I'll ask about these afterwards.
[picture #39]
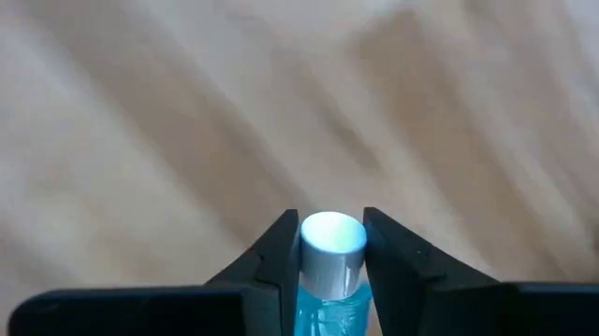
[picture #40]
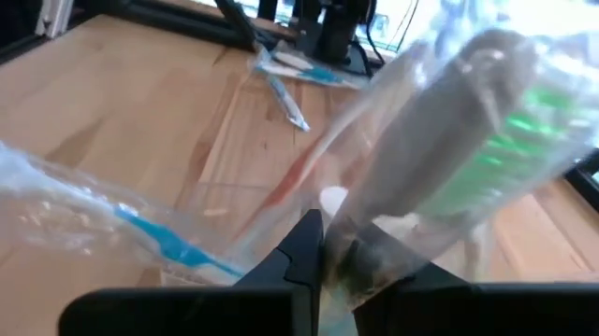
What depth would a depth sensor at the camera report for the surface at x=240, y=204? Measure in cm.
25.2cm
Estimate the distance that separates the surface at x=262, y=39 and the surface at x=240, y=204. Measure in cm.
32.4cm
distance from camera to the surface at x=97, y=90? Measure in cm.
31.2cm
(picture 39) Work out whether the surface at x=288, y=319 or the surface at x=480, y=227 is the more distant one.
the surface at x=480, y=227
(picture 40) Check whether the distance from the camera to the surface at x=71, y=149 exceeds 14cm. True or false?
true
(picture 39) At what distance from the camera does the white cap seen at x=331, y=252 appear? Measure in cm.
8.6cm
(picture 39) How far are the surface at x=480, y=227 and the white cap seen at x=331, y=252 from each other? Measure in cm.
9.6cm
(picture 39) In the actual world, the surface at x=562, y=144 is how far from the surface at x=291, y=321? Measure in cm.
13.8cm
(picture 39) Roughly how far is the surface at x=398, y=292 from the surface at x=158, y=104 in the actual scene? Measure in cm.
11.8cm
